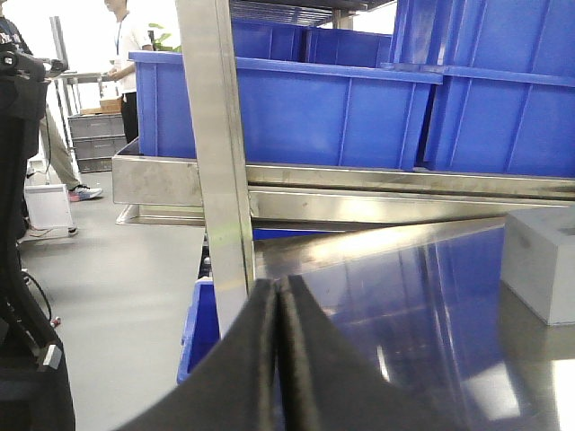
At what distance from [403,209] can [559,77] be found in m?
0.314

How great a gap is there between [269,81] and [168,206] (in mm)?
242

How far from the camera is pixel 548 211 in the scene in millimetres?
453

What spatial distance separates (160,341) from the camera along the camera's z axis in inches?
70.04

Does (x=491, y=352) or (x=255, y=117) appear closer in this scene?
(x=491, y=352)

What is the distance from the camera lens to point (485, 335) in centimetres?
39.0

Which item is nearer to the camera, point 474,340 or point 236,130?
point 474,340

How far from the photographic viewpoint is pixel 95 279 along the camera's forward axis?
232.7 centimetres

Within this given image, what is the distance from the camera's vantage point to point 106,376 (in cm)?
160.1

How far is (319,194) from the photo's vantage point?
0.638m

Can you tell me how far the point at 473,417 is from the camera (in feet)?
0.993

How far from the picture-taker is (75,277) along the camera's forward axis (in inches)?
93.06

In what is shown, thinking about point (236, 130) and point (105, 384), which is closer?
point (236, 130)

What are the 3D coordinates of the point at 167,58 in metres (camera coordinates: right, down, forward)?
(-0.159, -0.197, 0.637)

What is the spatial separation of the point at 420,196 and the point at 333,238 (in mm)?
155

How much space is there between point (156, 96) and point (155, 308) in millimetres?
1547

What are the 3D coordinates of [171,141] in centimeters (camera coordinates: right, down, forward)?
(-16.5, -8.5, 68.3)

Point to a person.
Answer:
(124, 52)
